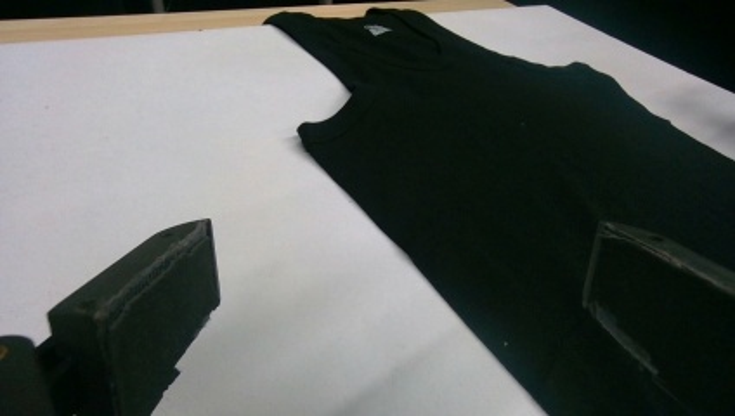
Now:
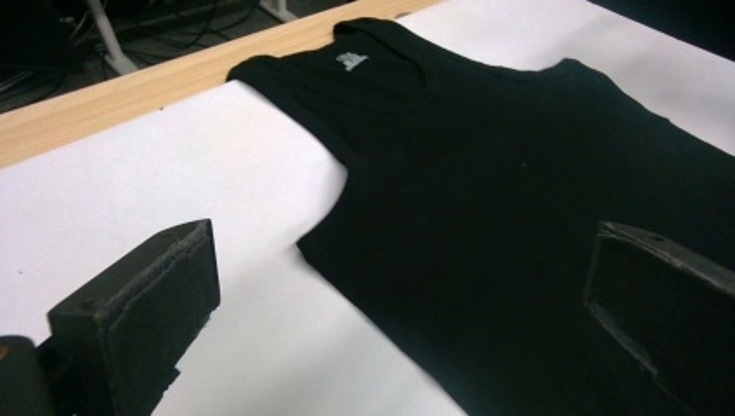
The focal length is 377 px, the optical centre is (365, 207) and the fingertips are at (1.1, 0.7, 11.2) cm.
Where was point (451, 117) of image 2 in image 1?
[460, 81]
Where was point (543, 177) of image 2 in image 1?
[540, 136]
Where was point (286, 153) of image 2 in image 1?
[304, 78]
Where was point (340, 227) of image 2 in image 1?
[341, 129]
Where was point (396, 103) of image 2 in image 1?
[411, 63]
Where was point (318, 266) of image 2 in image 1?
[314, 153]
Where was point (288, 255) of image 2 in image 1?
[289, 143]
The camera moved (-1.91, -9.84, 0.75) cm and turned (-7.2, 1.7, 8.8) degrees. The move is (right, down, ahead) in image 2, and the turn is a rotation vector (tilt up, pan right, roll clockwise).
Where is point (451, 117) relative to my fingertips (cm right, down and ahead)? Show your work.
Same point in image 1: (460, 81)
Lens distortion: small
With the camera's turn undone = (460, 81) rotated by (7.2, -1.7, -8.8) degrees = (428, 14)
Disparity in y = 14 − 117 = -103 px
Pixels from centre = 14 − 207 = -193 px
Depth = (focal length × move down − pixels from centre × move ahead) / disparity = (377 × (-9.84) − (-193) × 0.75) / (-103) = (-3709.68 − (-144.75)) / (-103) = -3564.93 / (-103) = 34.6 cm
Right of the camera = (x − centre x) × depth / focal length = (451 − 365) × 34.6 / 377 = 7.9 cm
Down from the camera = (y − centre y) × depth / focal length = (117 − 207) × 34.6 / 377 = -8.3 cm
Offset = (right, down, depth) − fingertips = (7.9, -8.3, 34.6) − (1.1, 0.7, 11.2) = (6.8, -9.0, 23.4) cm
Would the fingertips close on that exact spot? no
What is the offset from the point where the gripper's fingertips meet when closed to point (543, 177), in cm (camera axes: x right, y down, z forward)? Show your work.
Same point in image 1: (540, 136)
Lens distortion: small
With the camera's turn undone = (540, 136) rotated by (7.2, -1.7, -8.8) degrees = (516, 61)
Disparity in y = 61 − 177 = -116 px
Pixels from centre = 61 − 207 = -146 px
Depth = (focal length × move down − pixels from centre × move ahead) / disparity = (377 × (-9.84) − (-146) × 0.75) / (-116) = (-3709.68 − (-109.5)) / (-116) = -3600.18 / (-116) = 31.0 cm
Right of the camera = (x − centre x) × depth / focal length = (543 − 365) × 31.0 / 377 = 14.6 cm
Down from the camera = (y − centre y) × depth / focal length = (177 − 207) × 31.0 / 377 = -2.5 cm
Offset = (right, down, depth) − fingertips = (14.6, -2.5, 31.0) − (1.1, 0.7, 11.2) = (13.5, -3.2, 19.8) cm
Would the fingertips close on that exact spot? no
